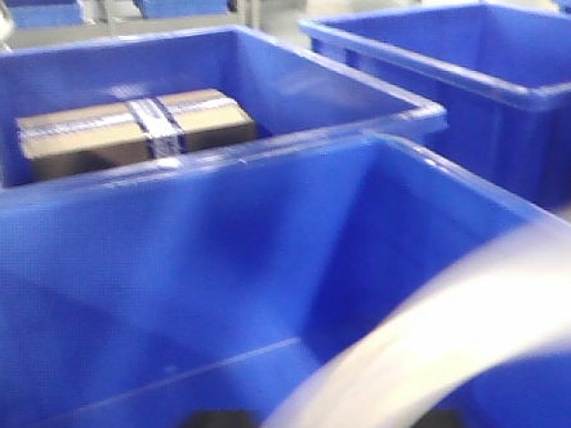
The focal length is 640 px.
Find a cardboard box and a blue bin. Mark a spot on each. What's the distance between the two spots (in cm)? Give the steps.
Cardboard box: at (92, 138), depth ≈ 75.9 cm
Blue bin: at (499, 103), depth ≈ 61.2 cm
Offset across the image ≈ 44.0 cm
Depth offset = 75.9 - 61.2 = 14.7 cm
Distance = √(offset across the image² + depth offset²) = √(44.0² + 14.7²) = 46.4 cm
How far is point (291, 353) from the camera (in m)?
0.512
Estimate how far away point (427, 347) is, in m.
0.334
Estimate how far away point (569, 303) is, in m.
0.362
